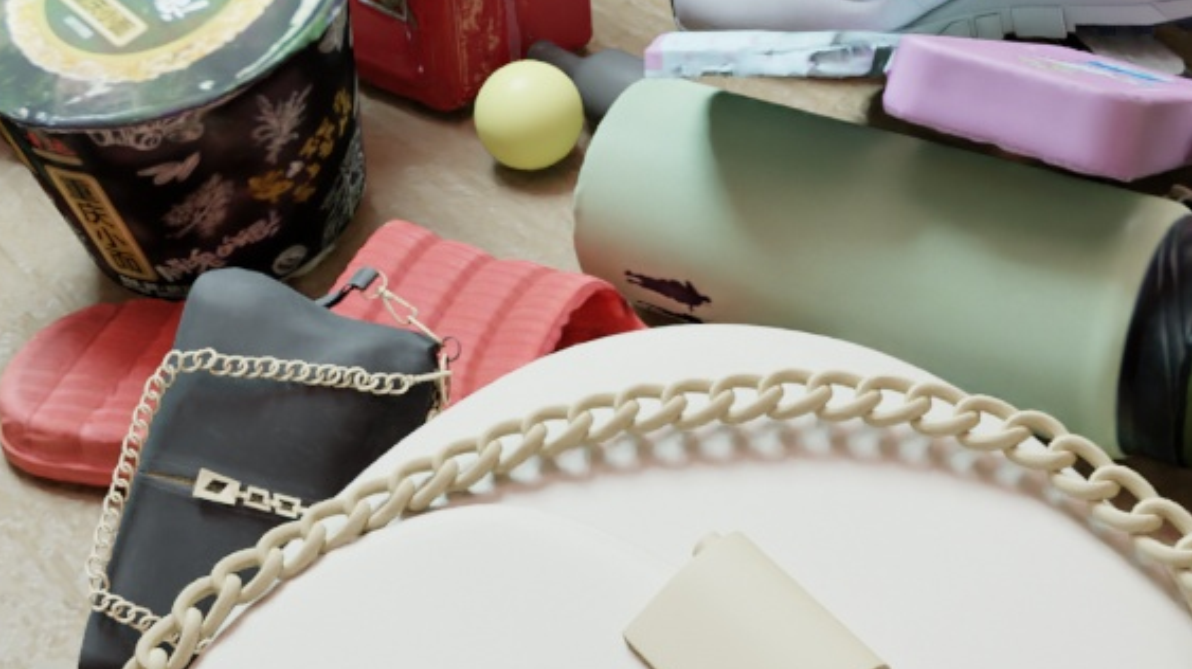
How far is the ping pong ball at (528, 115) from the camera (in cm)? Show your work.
Opposite edges: (527, 58), (527, 173)
Real size ≈ 4.2 cm
Size in the image = 173 - 58 = 115 px
Focal length ≈ 1940 px
Distance = focal length * real size / size in the image = 1940 * 4.2 / 115 = 70.9 cm
